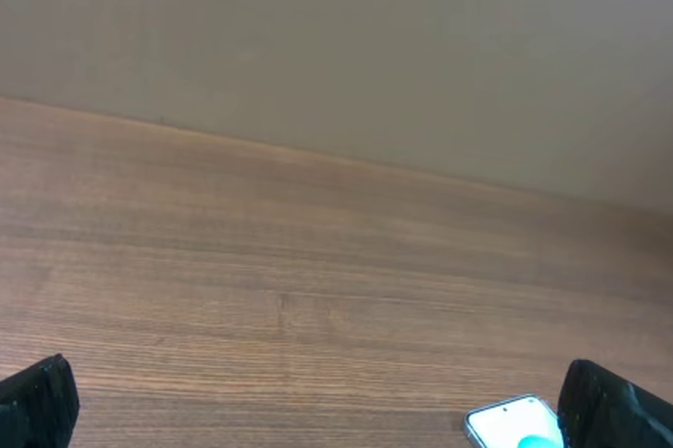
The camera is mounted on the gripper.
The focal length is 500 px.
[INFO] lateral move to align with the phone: Right: 12.2 cm
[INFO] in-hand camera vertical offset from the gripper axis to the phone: Down: 20.0 cm
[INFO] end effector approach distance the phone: 15.6 cm
